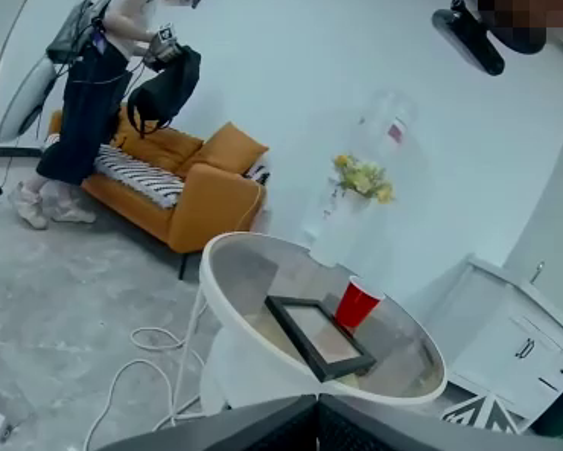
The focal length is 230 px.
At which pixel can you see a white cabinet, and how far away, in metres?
[510, 337], 0.712 metres

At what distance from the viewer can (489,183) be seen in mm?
1113

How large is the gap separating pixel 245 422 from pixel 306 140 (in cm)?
153.1

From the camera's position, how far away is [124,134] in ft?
5.484

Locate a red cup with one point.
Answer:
(356, 305)

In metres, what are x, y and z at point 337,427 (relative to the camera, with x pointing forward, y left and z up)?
(0.069, -0.021, -0.081)

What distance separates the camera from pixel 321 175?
4.728 ft

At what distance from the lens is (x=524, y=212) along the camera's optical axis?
1031mm

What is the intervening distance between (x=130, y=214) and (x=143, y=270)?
11.54 inches

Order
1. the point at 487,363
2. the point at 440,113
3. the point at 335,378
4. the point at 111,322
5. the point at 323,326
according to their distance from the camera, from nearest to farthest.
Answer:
1. the point at 335,378
2. the point at 323,326
3. the point at 111,322
4. the point at 487,363
5. the point at 440,113

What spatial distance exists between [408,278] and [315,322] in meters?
1.244

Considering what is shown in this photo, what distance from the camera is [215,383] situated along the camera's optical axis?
1.396ft

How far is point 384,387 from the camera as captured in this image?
236 mm

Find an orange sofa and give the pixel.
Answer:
(189, 185)

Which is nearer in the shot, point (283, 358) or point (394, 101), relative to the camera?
point (283, 358)

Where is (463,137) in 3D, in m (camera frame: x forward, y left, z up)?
(1.159, -1.072, 0.597)

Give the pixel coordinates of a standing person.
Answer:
(113, 70)

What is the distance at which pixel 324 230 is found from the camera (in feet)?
2.258

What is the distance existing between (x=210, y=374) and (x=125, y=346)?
1.128ft

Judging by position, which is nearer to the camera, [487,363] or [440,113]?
[487,363]

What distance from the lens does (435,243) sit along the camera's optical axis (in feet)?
4.052
